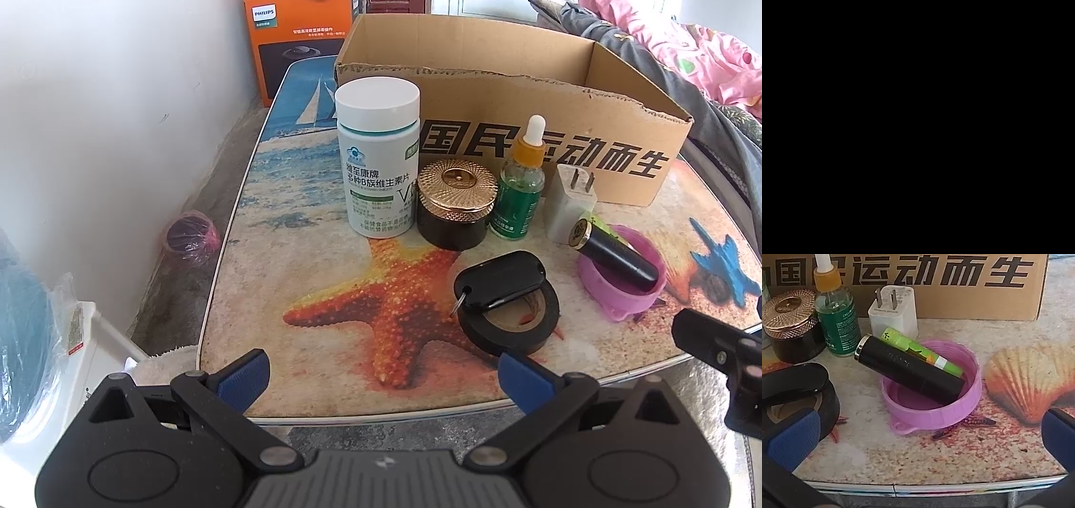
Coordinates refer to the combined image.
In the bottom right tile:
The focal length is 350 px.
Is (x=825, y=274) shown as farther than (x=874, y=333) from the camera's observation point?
No

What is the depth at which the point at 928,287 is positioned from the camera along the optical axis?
0.295 meters

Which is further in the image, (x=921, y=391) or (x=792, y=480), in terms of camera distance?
(x=921, y=391)

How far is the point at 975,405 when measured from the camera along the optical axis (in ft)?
0.835

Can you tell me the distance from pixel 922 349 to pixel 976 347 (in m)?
0.063

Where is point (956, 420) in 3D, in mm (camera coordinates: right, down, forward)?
(25, 27, 234)

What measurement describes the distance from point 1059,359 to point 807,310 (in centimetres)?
21.5

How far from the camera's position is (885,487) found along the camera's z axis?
0.217 metres

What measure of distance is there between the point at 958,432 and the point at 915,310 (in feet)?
0.431

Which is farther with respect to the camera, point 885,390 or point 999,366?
point 999,366

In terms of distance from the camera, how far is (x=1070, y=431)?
0.361 ft

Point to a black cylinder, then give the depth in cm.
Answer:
(911, 369), 23.7 cm

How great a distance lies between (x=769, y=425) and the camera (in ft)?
0.776

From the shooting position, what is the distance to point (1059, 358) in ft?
0.915

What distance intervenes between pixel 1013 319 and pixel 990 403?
0.100 meters

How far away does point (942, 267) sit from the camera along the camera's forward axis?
277 millimetres

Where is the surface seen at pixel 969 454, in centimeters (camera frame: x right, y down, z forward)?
(3.4, 4.9, 22.9)

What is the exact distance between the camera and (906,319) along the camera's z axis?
271 millimetres
